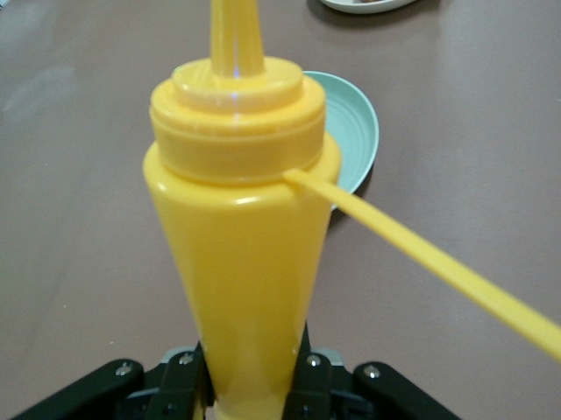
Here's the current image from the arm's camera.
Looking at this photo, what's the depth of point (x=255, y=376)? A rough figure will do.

0.11 metres

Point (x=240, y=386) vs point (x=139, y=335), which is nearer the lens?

point (x=240, y=386)

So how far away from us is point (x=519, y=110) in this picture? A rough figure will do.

0.32 metres

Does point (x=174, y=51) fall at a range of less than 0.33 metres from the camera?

nope

